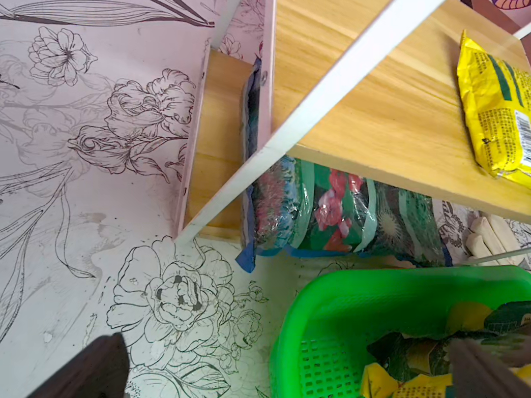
Q: Tool tip moves 110 mm along its heading. Still short of the glossy flower-printed bag @ (333, 213) afterwards? (Y/N)
A: Y
Q: Which way must you shift to be aligned with the glossy flower-printed bag @ (333, 213): left or right?
A: right
